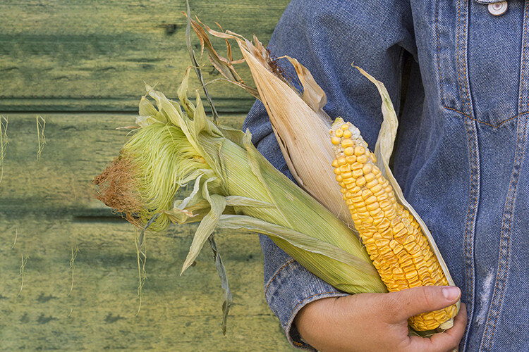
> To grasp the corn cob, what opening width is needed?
4.1 centimeters
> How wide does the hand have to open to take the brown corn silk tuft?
3.5 centimeters
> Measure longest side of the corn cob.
17.7 centimeters
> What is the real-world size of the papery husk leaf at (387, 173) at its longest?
22.1 centimeters
